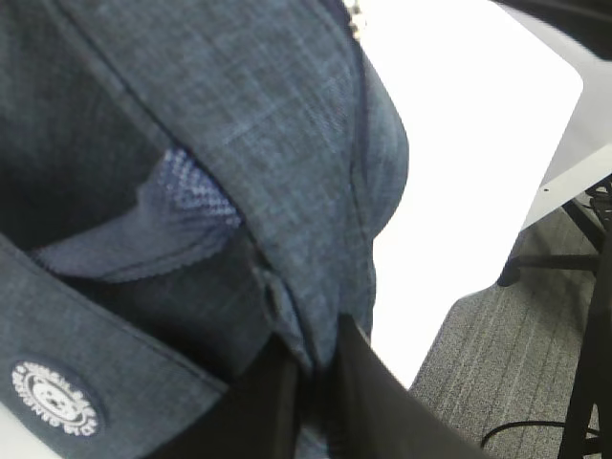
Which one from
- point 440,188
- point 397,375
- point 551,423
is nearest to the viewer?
point 397,375

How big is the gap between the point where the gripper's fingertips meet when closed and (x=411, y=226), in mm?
288

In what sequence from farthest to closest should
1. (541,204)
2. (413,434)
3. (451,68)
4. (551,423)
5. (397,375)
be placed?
1. (551,423)
2. (541,204)
3. (451,68)
4. (397,375)
5. (413,434)

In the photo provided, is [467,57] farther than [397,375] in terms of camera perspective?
Yes

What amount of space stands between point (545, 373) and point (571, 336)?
19.4 centimetres

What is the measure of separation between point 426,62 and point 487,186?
0.16 metres

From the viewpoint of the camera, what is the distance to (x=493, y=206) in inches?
17.51

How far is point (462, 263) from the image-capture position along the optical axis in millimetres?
395

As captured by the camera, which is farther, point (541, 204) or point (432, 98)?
point (541, 204)

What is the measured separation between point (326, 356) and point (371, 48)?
450 millimetres

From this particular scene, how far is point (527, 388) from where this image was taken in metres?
1.33

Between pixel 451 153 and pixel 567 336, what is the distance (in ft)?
4.28

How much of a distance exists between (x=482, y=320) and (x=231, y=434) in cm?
141.4

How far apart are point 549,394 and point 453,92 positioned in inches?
46.92

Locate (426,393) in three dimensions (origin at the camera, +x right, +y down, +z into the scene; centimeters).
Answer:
(29.8, 44.5, 117.5)

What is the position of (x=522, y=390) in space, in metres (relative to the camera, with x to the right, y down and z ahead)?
(0.602, 0.491, 1.319)

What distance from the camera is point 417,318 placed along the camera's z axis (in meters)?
0.35

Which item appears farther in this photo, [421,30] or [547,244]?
[547,244]

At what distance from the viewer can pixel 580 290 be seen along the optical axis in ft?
5.24

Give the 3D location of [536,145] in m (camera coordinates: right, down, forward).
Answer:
(0.251, -0.074, 0.516)

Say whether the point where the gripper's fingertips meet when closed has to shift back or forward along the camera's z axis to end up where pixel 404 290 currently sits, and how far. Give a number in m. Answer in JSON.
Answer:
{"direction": "forward", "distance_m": 0.241}

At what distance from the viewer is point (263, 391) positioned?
79mm

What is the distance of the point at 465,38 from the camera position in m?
0.57

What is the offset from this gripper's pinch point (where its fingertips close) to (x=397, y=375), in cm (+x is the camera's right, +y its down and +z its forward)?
(6.0, 7.6, 20.5)

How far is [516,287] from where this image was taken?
147.0 cm

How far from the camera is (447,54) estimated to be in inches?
21.07

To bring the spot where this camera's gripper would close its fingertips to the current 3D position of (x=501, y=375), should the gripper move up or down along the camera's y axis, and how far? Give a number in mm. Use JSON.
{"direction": "down", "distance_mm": 410}
